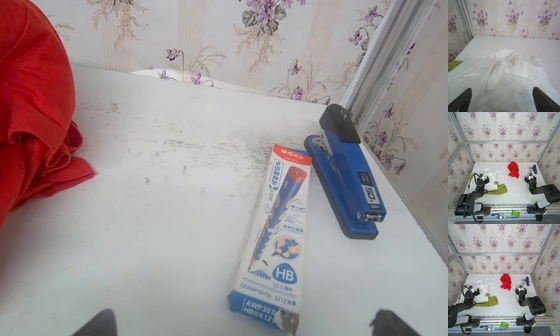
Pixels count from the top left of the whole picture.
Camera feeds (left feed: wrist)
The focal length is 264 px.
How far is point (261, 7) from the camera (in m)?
0.41
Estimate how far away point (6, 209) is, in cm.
16.5
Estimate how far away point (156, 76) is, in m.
0.44
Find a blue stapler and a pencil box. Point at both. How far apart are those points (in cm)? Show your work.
Blue stapler: at (345, 172), depth ≈ 27.3 cm
Pencil box: at (272, 240), depth ≈ 21.9 cm
Difference across the image ≈ 9.8 cm
Depth difference = 27.3 - 21.9 = 5.4 cm
Total distance = √(difference across the image² + depth difference²) = √(9.8² + 5.4²) = 11.2 cm
